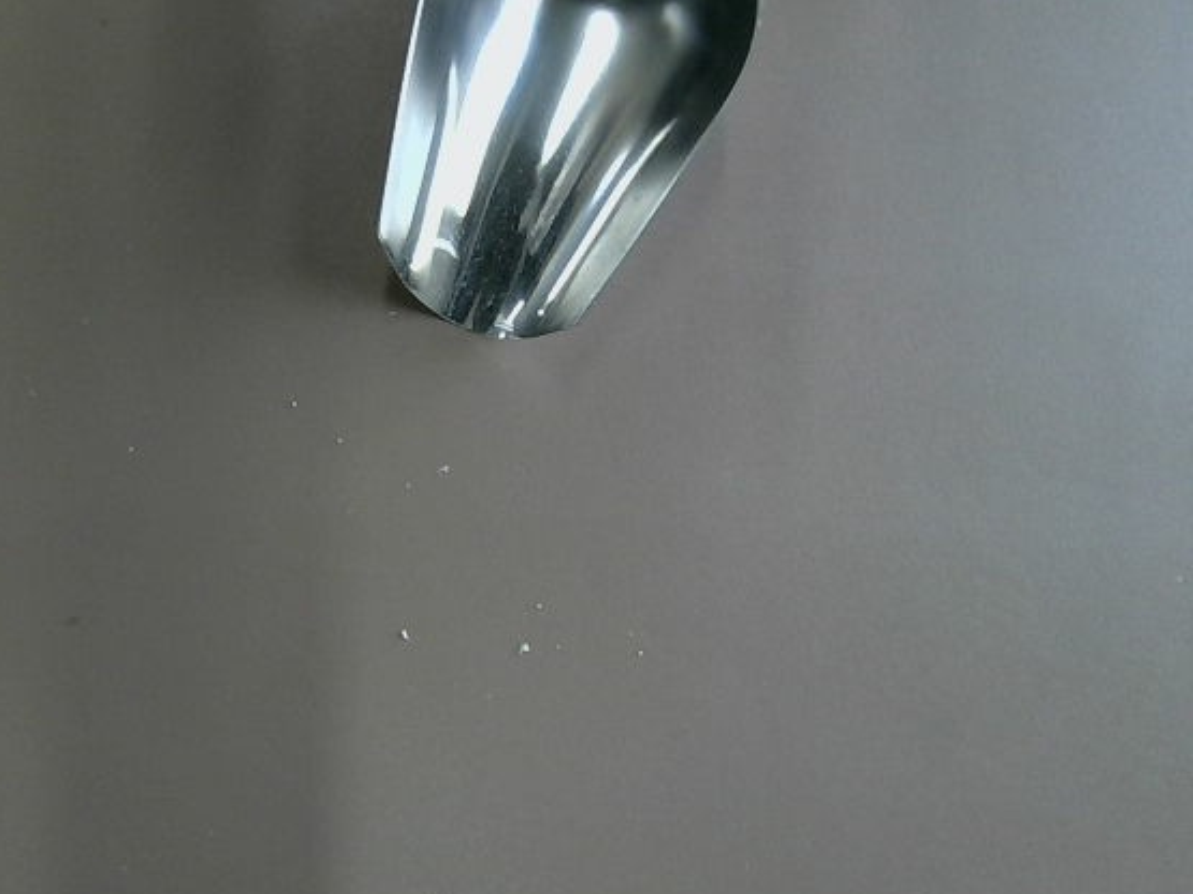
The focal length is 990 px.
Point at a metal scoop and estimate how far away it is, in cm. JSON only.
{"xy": [579, 56], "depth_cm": 30.6}
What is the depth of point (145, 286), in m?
0.325
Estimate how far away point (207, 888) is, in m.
0.325
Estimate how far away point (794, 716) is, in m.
0.334
